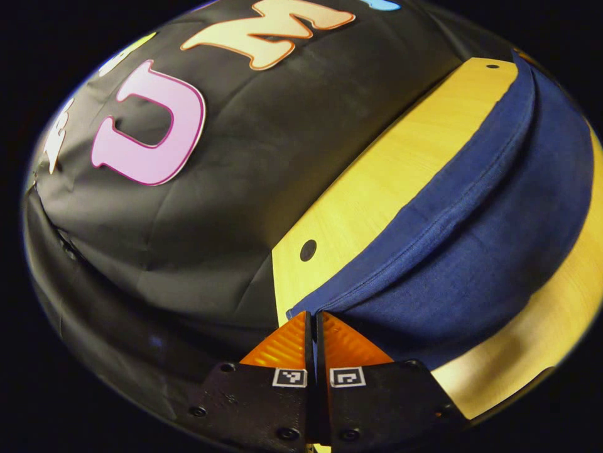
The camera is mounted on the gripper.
Between pixel [325, 201] and pixel [253, 133], the lens is nearest to pixel [253, 133].
In this image, the depth of pixel [264, 127] is roughly 35.3 cm.
The estimated distance from pixel [253, 133] to pixel [191, 206] is 23.5 cm.
The distance between the lens and pixel [247, 220] is 48.8 cm.
The picture puts pixel [191, 206] at a depth of 42.3 cm.
The distance between the lens and pixel [384, 84] is 32.5 cm.
The picture puts pixel [159, 189] at a depth of 37.4 cm.
